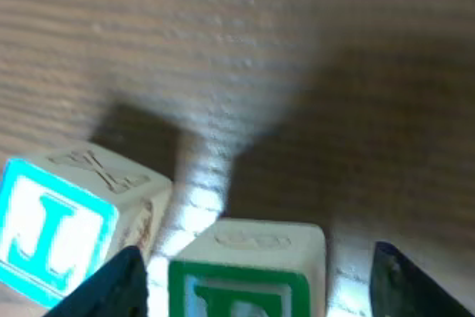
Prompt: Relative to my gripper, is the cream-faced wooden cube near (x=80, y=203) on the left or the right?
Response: The answer is left.

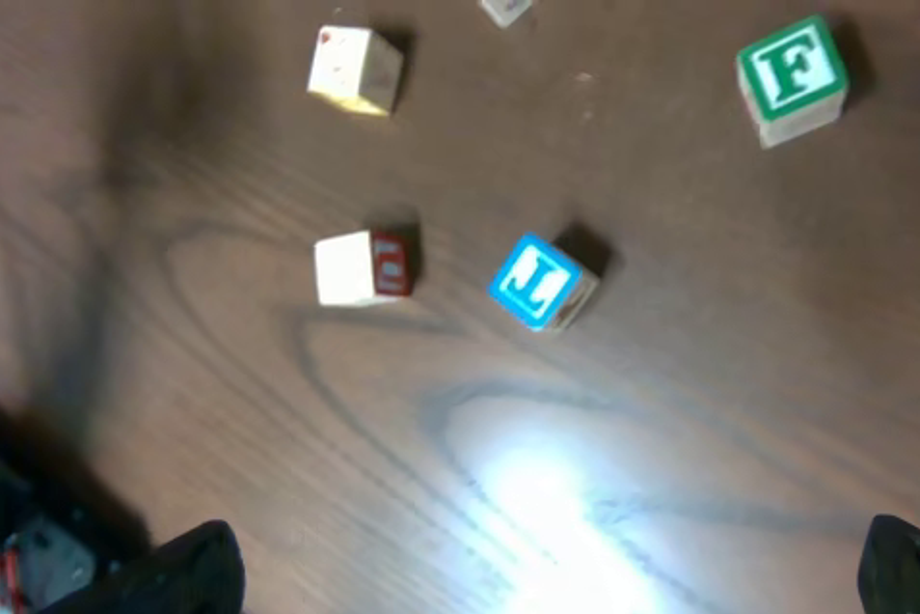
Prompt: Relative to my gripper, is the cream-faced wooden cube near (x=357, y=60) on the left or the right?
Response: The answer is left.

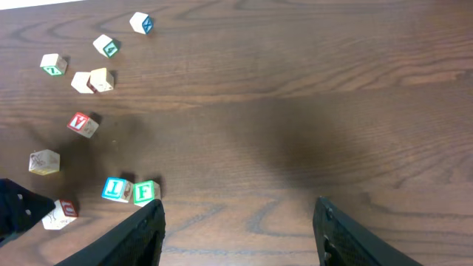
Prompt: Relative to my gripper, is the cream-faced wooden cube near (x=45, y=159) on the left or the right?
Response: The answer is left.

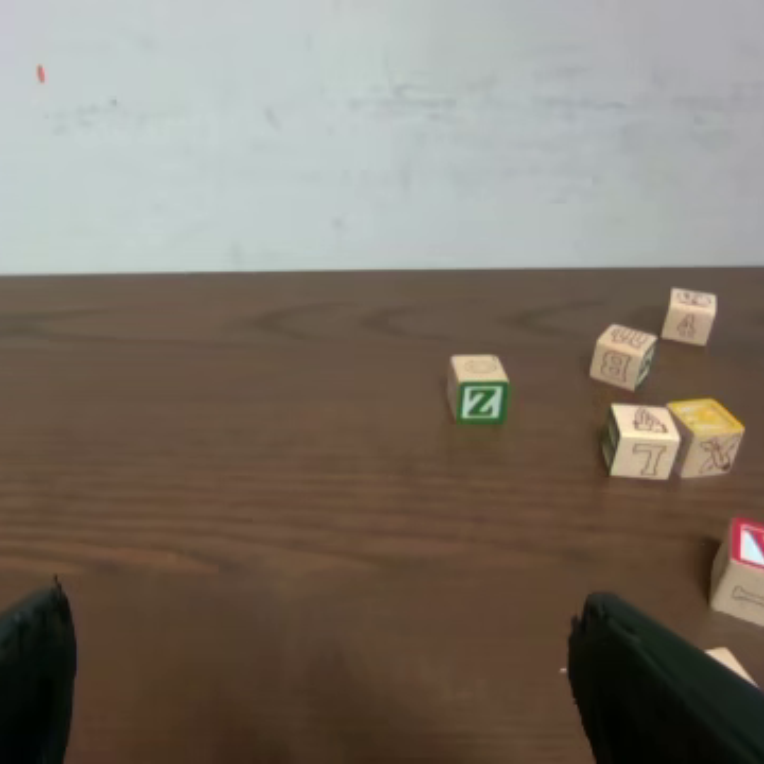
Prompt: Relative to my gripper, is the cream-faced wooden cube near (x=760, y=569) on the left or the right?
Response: The answer is right.

